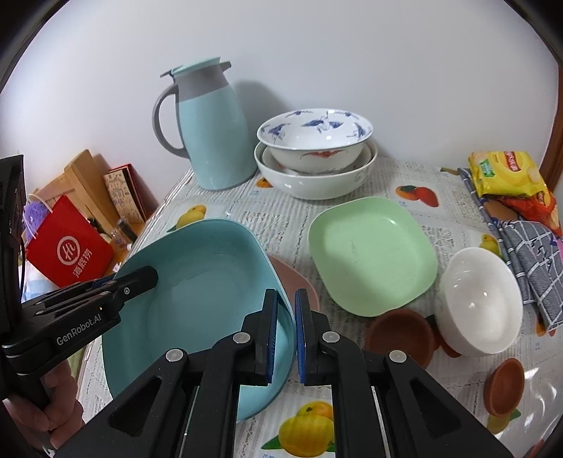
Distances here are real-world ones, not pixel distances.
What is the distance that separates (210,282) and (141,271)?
60 millimetres

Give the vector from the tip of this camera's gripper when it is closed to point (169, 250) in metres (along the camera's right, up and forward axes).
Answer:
(-0.093, 0.028, 0.025)

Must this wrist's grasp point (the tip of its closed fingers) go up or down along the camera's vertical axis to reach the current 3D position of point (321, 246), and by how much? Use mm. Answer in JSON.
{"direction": "up", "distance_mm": 29}

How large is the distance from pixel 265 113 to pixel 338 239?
0.304 meters

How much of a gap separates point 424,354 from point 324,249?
16.7cm

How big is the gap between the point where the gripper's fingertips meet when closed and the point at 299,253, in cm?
14.1

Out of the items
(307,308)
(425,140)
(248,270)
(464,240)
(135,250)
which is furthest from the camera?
(425,140)

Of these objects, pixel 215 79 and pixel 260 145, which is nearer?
pixel 215 79

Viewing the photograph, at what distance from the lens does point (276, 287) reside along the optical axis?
0.390 ft

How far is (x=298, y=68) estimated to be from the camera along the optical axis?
12.01 inches

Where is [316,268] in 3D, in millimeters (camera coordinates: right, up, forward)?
(36, -33, 250)

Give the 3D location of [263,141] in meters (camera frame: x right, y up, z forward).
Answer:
(-0.031, 0.135, 0.273)

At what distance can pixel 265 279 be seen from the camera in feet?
0.433

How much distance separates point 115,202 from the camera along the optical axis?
1.993 feet

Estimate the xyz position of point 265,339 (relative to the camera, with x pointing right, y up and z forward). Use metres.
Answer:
(-0.008, -0.038, 0.077)

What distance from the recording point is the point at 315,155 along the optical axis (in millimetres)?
255

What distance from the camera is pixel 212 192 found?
1.261 ft

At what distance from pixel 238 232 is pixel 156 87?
486mm

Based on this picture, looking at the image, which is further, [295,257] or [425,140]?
[425,140]

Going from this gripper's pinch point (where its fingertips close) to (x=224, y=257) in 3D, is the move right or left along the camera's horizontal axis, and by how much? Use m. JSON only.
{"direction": "left", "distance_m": 0.046}

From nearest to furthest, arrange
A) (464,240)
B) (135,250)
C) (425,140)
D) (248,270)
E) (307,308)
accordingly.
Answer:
(307,308) → (248,270) → (464,240) → (135,250) → (425,140)

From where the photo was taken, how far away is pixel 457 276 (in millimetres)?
193

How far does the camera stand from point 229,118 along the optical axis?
30.2 cm

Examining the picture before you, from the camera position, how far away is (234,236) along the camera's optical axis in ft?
0.495

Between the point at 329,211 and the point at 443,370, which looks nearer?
the point at 443,370

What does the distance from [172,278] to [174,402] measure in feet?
0.405

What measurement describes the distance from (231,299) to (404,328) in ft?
0.533
